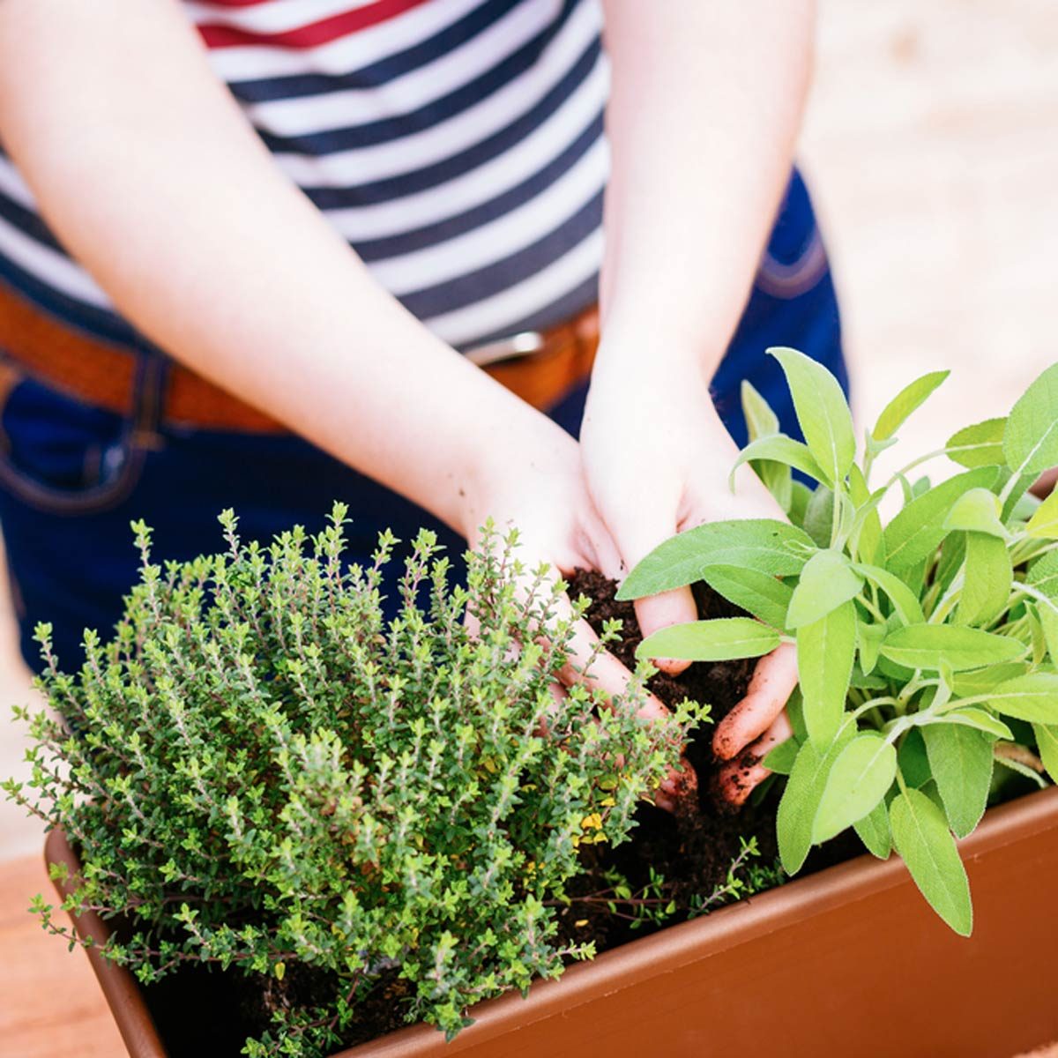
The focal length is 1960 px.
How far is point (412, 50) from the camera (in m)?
0.950
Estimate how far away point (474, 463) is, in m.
0.786
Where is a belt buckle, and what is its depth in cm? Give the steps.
Position in the image: (506, 348)
Endpoints: (466, 358), (545, 339)
Apparent size = √((545 − 466)² + (358 − 339)²) = 81 px
Real size ≈ 4.1 cm
Depth = focal length × real size ÷ apparent size = 1960 × 4.1 ÷ 81 = 99.2 cm
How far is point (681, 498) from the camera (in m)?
0.768
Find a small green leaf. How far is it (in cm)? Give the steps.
Position in the image: (718, 550)
Endpoints: (628, 576), (808, 535)
Apparent size = √((808 − 628)² + (576 − 535)²) = 185 px
Real size ≈ 6.6 cm
Depth = focal length × real size ÷ apparent size = 1960 × 6.6 ÷ 185 = 69.9 cm
